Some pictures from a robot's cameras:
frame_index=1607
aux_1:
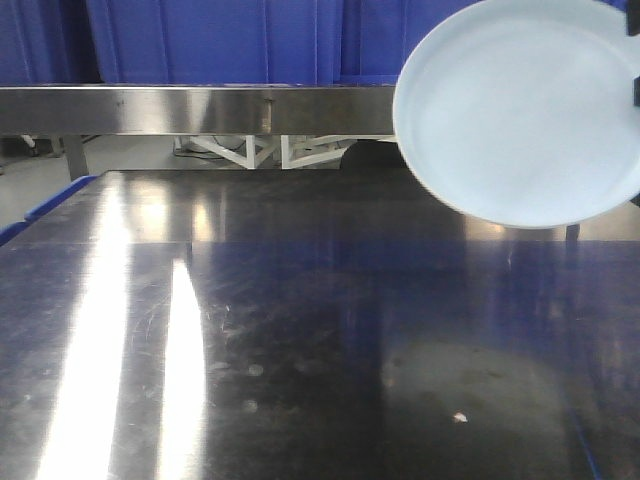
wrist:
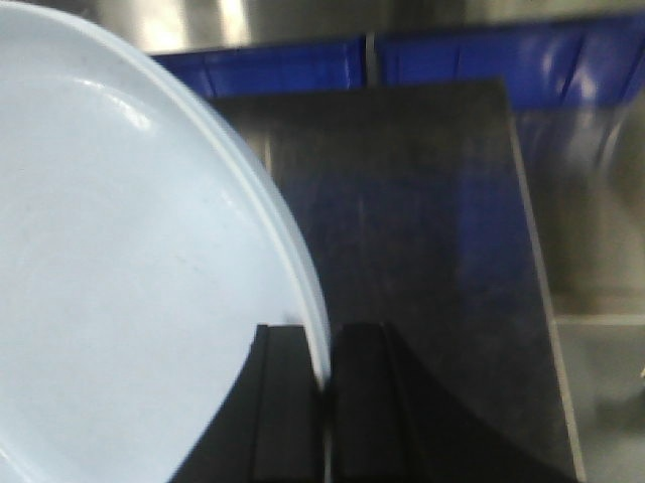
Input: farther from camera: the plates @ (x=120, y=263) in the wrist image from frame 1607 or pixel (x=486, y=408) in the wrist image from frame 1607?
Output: pixel (x=486, y=408) in the wrist image from frame 1607
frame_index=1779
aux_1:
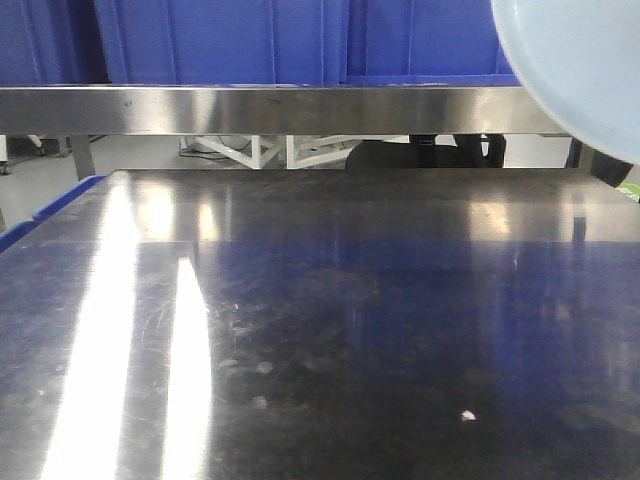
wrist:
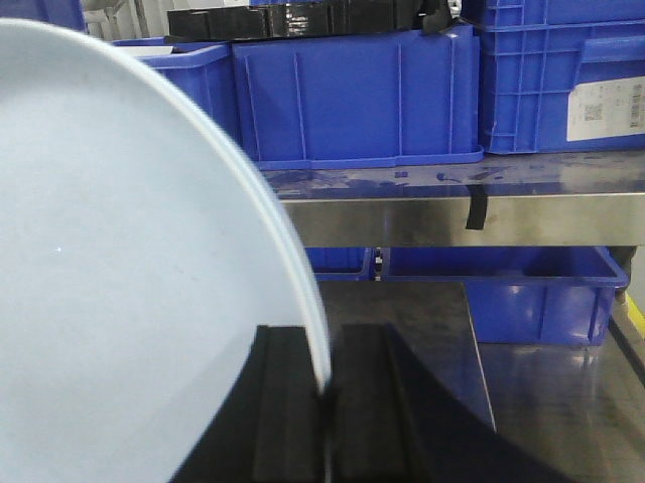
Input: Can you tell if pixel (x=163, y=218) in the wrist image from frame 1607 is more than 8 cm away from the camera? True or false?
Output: true
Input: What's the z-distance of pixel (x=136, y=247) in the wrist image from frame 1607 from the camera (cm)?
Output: 13.9
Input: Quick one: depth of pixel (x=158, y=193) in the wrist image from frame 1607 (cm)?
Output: 13.0
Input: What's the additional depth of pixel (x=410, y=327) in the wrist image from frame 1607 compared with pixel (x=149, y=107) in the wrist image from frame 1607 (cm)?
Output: 20.7
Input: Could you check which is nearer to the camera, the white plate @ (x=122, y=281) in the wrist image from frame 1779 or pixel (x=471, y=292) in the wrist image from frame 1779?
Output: white plate @ (x=122, y=281) in the wrist image from frame 1779
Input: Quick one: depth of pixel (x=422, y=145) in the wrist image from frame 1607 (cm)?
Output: 37.4
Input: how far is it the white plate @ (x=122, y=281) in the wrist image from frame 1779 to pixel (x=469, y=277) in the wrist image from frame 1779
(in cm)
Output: 105.4
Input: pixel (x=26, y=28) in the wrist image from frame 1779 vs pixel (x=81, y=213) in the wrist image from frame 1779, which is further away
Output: pixel (x=81, y=213) in the wrist image from frame 1779
